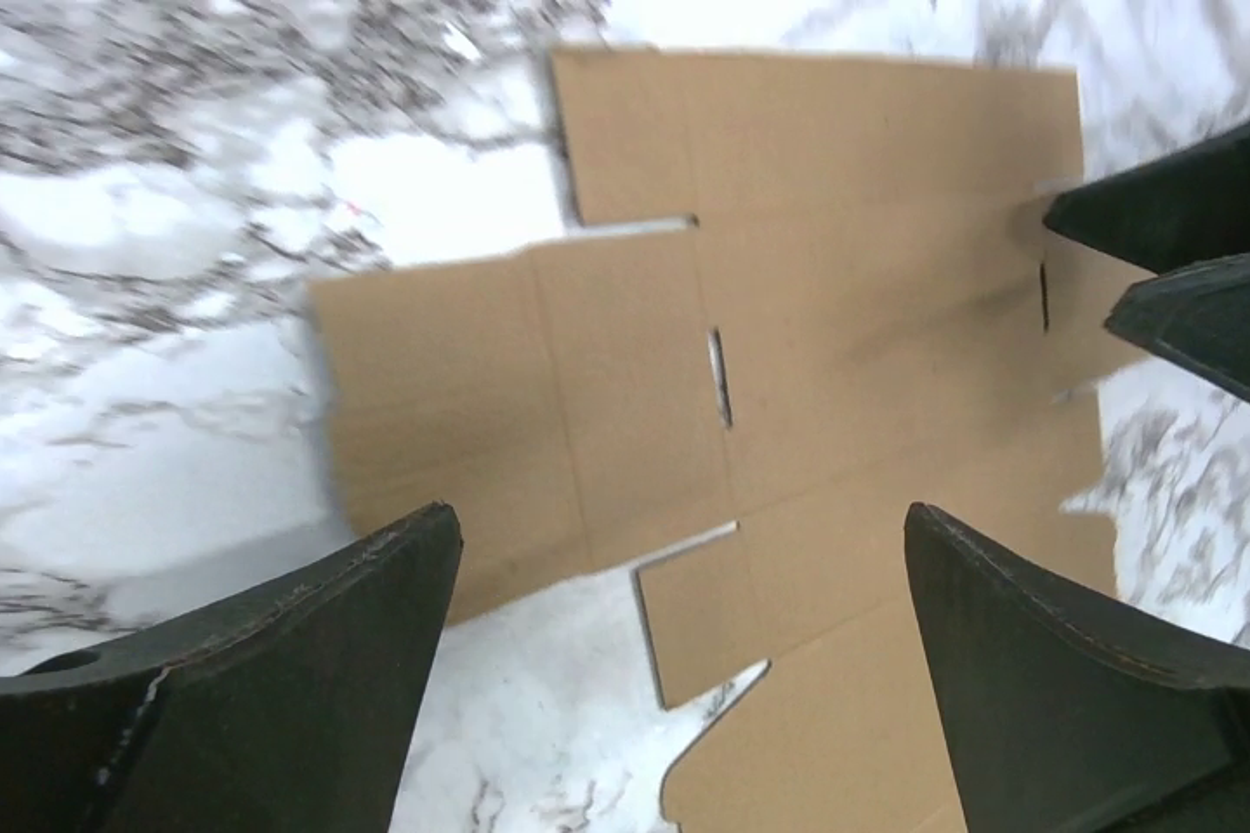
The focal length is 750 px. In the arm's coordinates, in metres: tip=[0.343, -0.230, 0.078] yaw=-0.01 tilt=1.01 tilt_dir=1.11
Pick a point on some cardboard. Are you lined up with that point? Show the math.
Cardboard: at (787, 368)
Where the gripper would land if it went straight down: (549, 495)
Error right in the picture ≈ 0.082 m
Error up in the picture ≈ 0.037 m
Picture right, in the arm's axes = (cos(yaw), sin(yaw)) = (cos(-0.01), sin(-0.01)) = (1.000, -0.010)
Picture up, in the arm's axes = (-sin(yaw), cos(yaw)) = (0.010, 1.000)
Move = error right × picture right + error up × picture up = 0.082 × (1.000, -0.010) + 0.037 × (0.010, 1.000) = (0.082, 0.036) m
Goal = tip + move = (0.343, -0.230) + (0.082, 0.036) = (0.425, -0.194) m
Distance to move = √(0.082² + 0.036²) = 0.090 m
Lined up (within 0.02 m)? 0.090 ≥ 0.02, so no
